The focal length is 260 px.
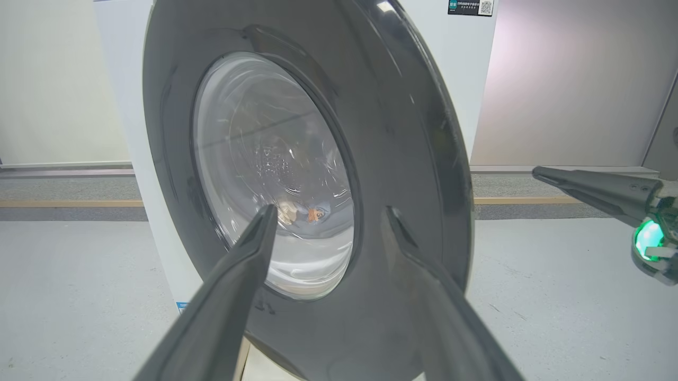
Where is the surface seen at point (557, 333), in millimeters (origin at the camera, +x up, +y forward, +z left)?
(-393, 644, -580)

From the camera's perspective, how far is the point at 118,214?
4.102ft

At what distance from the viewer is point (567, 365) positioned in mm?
564

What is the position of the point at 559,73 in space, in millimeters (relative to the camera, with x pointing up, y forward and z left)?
(537, 1195, -1076)

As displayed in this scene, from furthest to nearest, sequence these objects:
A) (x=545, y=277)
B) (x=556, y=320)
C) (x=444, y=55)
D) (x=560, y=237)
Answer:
(x=560, y=237) > (x=545, y=277) > (x=556, y=320) > (x=444, y=55)

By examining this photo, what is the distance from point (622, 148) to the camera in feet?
4.33

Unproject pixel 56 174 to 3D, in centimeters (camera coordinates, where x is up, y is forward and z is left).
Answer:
(4.7, 124.2, 141.9)

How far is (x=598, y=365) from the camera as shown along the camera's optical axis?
0.56 m

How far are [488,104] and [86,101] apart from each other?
1921 mm

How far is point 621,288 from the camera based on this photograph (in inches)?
30.51

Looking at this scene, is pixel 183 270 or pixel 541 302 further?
pixel 541 302

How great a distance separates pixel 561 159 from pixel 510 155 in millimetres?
284

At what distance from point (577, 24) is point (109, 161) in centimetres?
233.5

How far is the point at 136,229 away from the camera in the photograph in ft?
3.77

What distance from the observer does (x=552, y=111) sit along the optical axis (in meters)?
1.27

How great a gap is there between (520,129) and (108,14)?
160.7 centimetres

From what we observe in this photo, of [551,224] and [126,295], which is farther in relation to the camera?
[551,224]

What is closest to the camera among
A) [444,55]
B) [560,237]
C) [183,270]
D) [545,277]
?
[444,55]

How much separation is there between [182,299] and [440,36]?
0.70 metres

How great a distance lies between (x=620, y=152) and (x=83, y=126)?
9.152 feet

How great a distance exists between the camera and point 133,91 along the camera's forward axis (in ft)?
1.25

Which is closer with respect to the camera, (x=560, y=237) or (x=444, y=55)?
(x=444, y=55)

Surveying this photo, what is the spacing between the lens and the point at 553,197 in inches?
45.43
